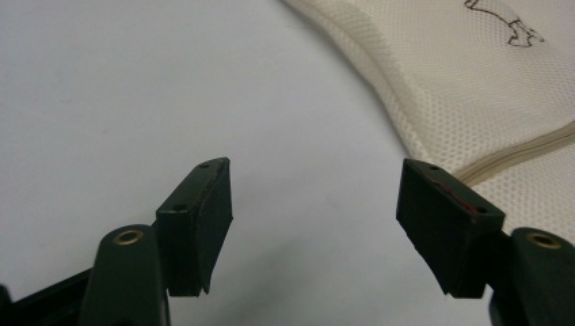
The range from the camera to the spot at pixel [231, 264] is 12.7 centimetres.
Measured from the camera, the spot at pixel [294, 232] is 13.9 centimetres away.
From the look of it, the spot at pixel [277, 99] is 18.6 centimetres from the camera.
The camera is separated from the spot at pixel [506, 14] by 28.4 centimetres.
The photo places the spot at pixel [502, 152] at a depth of 18.3 centimetres.
Looking through the camera, the spot at pixel [529, 55] is about 26.0 centimetres away.
